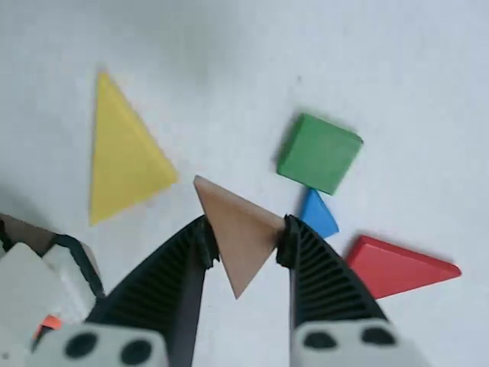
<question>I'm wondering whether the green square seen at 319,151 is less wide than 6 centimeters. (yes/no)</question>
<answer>yes</answer>
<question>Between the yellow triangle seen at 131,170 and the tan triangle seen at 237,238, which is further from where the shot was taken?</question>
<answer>The yellow triangle lies farther out.</answer>
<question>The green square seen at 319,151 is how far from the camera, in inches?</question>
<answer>Roughly 7 inches.</answer>
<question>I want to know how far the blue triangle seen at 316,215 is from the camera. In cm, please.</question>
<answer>I'd say 20 centimeters.</answer>
